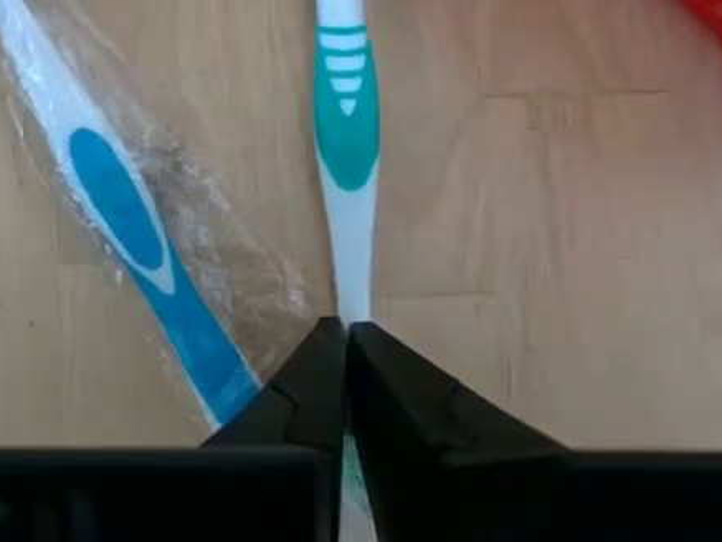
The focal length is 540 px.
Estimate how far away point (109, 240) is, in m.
0.11
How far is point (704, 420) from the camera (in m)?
0.11
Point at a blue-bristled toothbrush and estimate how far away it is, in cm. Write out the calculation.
Pixel: (95, 161)
Edges: (71, 194), (131, 157)
Apparent size = sqrt((131 - 71)**2 + (194 - 157)**2) = 70 px
True size ~ 1.5 cm
Depth = focal length * true size / apparent size = 540 * 1.5 / 70 = 11.6 cm
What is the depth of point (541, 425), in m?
0.11
